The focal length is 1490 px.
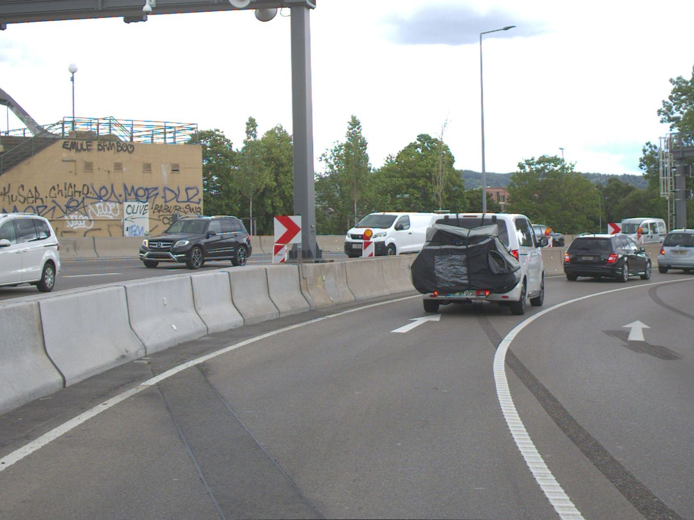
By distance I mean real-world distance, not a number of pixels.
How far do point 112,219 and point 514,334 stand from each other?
1490 inches

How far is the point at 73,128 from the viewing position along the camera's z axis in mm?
57362

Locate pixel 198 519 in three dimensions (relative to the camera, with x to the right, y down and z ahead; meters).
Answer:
(-0.81, 1.40, 8.05)

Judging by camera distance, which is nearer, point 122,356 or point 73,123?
point 122,356

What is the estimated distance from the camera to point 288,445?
1073 centimetres

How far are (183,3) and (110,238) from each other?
2381 cm

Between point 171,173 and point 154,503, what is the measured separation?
2061 inches

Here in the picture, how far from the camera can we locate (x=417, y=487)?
355 inches

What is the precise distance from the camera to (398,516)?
26.8 feet

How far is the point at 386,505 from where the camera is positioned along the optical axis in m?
8.47

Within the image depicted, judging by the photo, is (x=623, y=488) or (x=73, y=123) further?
(x=73, y=123)

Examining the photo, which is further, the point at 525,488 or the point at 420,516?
the point at 525,488

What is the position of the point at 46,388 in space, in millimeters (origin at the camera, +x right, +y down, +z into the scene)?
(-2658, 1131, 13167)

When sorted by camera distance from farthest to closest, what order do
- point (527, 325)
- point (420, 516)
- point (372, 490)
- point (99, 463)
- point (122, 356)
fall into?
point (527, 325)
point (122, 356)
point (99, 463)
point (372, 490)
point (420, 516)

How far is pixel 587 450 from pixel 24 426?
171 inches

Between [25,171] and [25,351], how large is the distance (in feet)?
144

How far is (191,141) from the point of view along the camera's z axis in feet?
200

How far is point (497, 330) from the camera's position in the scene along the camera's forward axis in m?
23.2

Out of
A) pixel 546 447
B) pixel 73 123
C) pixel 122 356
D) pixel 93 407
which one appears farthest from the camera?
pixel 73 123

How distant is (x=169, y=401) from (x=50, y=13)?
1928 cm

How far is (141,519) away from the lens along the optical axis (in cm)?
799

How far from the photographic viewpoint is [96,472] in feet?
31.5

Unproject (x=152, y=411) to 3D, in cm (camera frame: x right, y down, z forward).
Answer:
(-165, 128, 1263)
